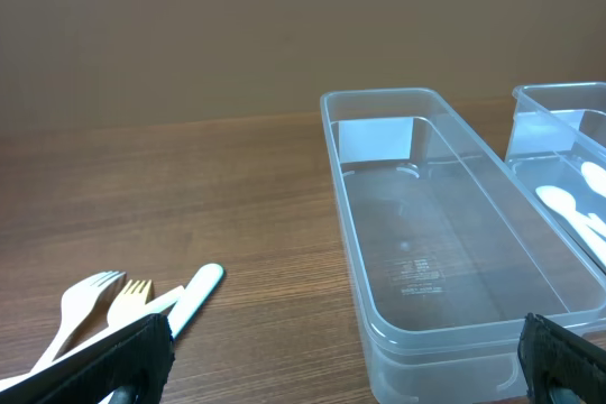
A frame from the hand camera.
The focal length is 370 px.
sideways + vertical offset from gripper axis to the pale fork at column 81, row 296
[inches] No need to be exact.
left: 8 inches; down: 5 inches
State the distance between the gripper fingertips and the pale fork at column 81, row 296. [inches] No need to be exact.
~11 inches
